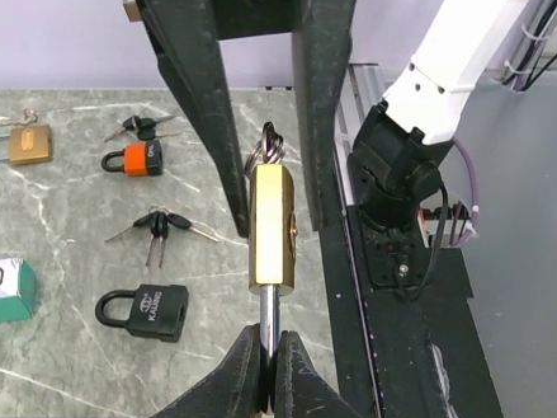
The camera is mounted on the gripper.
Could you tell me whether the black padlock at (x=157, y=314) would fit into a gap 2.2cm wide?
No.
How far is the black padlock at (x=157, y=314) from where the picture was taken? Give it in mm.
It's 479mm away.
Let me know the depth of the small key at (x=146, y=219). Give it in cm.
Roughly 55.7cm.
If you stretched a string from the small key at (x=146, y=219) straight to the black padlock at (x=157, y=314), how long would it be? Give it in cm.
They're about 13.3cm apart.
